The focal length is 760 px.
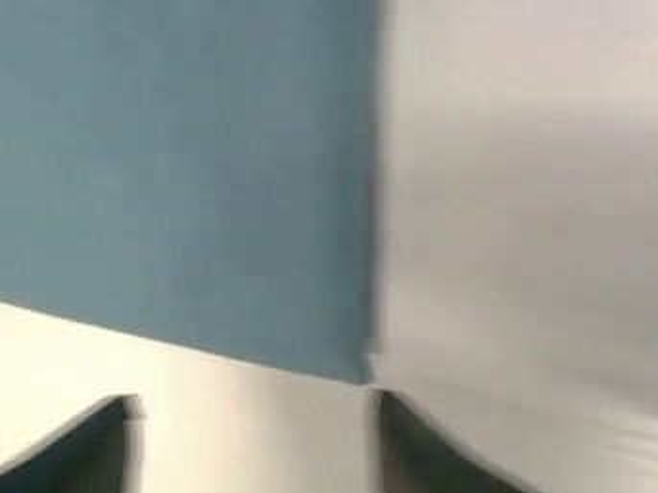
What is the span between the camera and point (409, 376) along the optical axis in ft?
0.609

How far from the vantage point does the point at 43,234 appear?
236mm

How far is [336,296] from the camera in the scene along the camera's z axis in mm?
188

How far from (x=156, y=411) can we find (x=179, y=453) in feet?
0.050

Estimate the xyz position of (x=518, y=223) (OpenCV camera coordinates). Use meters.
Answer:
(0.040, -0.005, 0.164)

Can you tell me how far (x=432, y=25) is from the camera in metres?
0.163

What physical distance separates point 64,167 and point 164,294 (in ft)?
0.161

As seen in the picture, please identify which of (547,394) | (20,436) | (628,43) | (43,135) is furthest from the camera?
(20,436)

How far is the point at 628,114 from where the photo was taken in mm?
149

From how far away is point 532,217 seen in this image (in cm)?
16.2

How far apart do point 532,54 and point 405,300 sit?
2.39 inches

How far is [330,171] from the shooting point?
0.592 feet

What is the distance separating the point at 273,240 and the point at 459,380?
0.189 ft

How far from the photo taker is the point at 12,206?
240 mm

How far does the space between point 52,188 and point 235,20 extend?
8.5 centimetres

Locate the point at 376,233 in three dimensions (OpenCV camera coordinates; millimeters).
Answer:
(11, -3, 180)

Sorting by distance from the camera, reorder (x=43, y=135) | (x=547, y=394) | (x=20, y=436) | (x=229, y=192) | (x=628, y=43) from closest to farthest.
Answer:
(x=628, y=43) → (x=547, y=394) → (x=229, y=192) → (x=43, y=135) → (x=20, y=436)

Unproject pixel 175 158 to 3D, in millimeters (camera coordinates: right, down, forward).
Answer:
(-41, -23, 202)

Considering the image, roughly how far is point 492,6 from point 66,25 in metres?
0.118

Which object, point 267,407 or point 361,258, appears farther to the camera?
point 267,407

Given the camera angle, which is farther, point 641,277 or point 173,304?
point 173,304

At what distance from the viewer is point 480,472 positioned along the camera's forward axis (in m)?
0.101

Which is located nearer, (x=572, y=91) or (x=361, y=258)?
(x=572, y=91)
